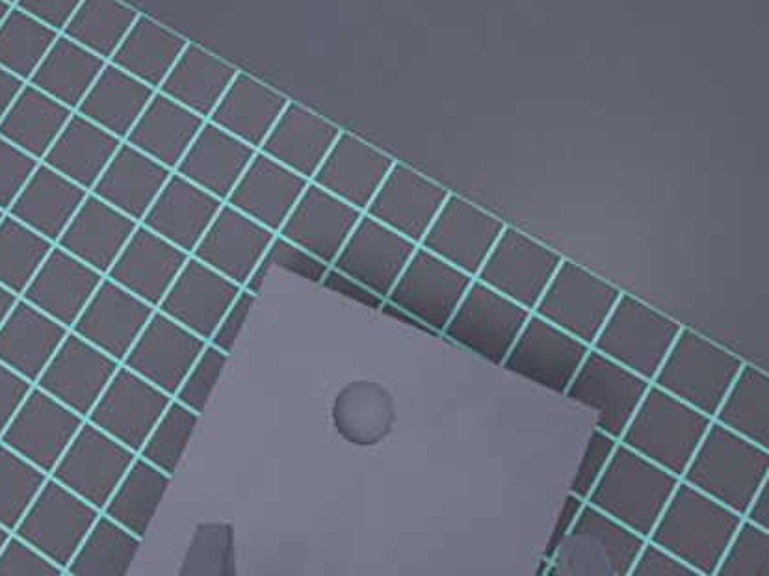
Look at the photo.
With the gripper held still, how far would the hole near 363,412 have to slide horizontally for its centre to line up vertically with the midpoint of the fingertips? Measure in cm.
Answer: 1.9
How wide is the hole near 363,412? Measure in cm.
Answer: 2.9
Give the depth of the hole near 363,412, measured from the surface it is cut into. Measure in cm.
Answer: 0.6
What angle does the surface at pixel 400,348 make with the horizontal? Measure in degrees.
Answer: 0
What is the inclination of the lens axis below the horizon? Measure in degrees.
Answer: 85
